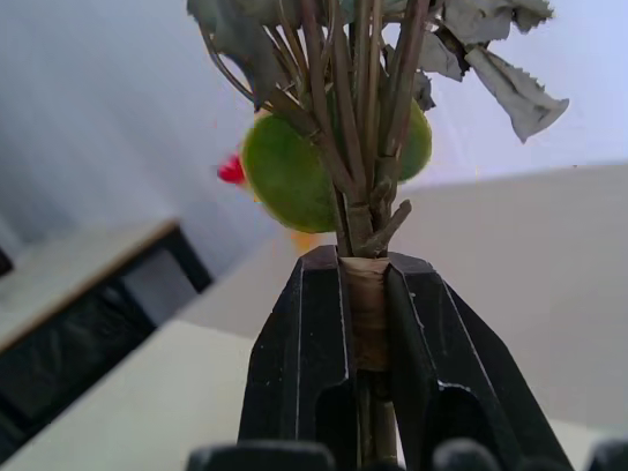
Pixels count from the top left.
pixel column 451, row 16 camera distance - 93 millimetres
lens-to-pixel column 423, row 127 distance - 97 millimetres
pixel column 410, row 305 distance to camera - 73 millimetres
range to pixel column 447, row 318 - 70 millimetres
pixel column 423, row 127 / pixel column 410, row 305 distance - 43 millimetres
